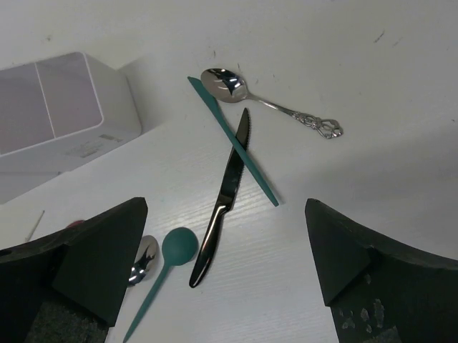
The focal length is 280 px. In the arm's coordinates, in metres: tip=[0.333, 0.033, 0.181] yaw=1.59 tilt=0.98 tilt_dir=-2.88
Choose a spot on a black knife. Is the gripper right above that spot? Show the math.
Black knife: at (232, 174)
Spot straight below the gripper: (282, 197)
Error right in the image ≈ -0.057 m
Error up in the image ≈ 0.025 m
Image right, in the arm's axes = (cos(yaw), sin(yaw)) = (cos(1.59), sin(1.59)) = (-0.019, 1.000)
Image up, in the arm's axes = (-sin(yaw), cos(yaw)) = (-1.000, -0.019)
Move = error right × image right + error up × image up = -0.057 × (-0.019, 1.000) + 0.025 × (-1.000, -0.019) = (-0.024, -0.057) m
Target = tip + move = (0.333, 0.033) + (-0.024, -0.057) = (0.309, -0.024) m
Distance to move = √((-0.024)² + (-0.057)²) = 0.062 m
Lined up (within 0.02 m)? 0.062 ≥ 0.02, so no
